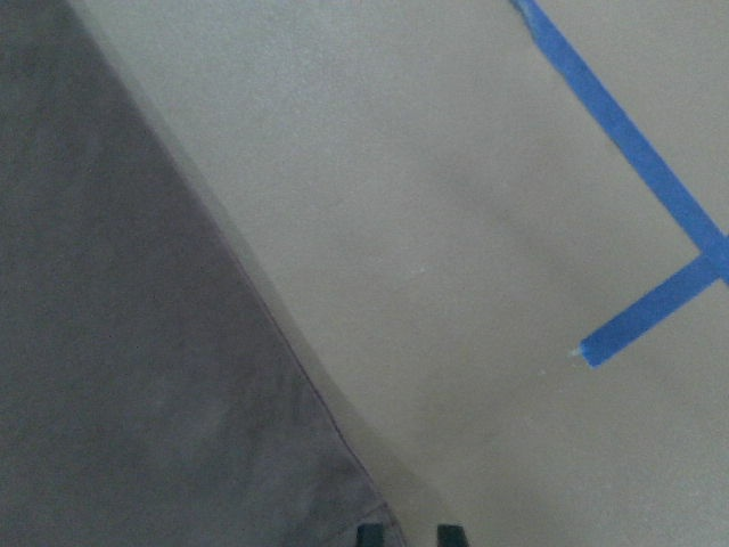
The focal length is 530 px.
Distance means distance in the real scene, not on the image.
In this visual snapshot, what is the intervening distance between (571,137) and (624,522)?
0.13m

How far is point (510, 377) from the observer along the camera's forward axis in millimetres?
182

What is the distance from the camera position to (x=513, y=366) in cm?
18.2

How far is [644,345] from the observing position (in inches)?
7.12

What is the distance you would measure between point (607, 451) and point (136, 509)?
0.531ft

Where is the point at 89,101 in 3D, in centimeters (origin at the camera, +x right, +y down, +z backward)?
(-10.6, -6.5, -20.1)

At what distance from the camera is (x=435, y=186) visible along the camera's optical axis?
191 millimetres

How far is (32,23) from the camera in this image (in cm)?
20.7

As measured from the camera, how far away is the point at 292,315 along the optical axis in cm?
18.8

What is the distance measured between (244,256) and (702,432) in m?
0.17

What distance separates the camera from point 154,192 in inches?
7.69

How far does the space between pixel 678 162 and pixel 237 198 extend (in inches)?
6.28

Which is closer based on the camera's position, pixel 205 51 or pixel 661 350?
pixel 661 350

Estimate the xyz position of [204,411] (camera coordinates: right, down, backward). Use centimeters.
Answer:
(-5.6, 4.9, -18.4)

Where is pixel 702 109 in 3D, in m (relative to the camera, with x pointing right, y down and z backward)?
(0.121, -0.058, -0.190)

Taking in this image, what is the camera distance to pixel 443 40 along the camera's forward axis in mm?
198

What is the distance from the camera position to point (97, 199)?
196mm

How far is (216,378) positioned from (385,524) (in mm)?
76

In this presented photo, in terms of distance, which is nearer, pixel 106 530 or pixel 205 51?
pixel 106 530

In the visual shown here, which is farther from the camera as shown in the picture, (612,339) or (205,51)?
(205,51)

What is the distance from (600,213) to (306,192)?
106 millimetres
